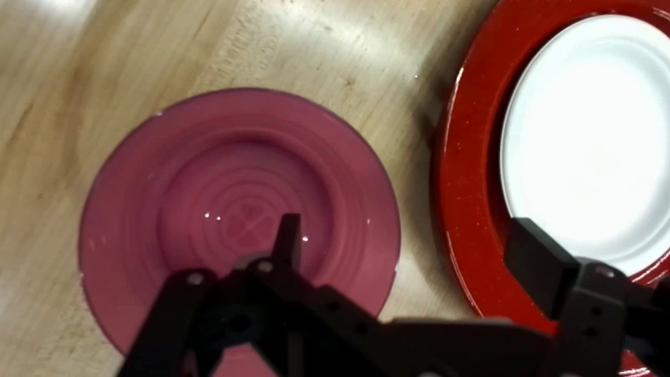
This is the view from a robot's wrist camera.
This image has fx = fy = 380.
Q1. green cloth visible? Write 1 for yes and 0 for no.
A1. 0

Q2. is there a red plate here
Write 1 for yes and 0 for no.
A2. 1

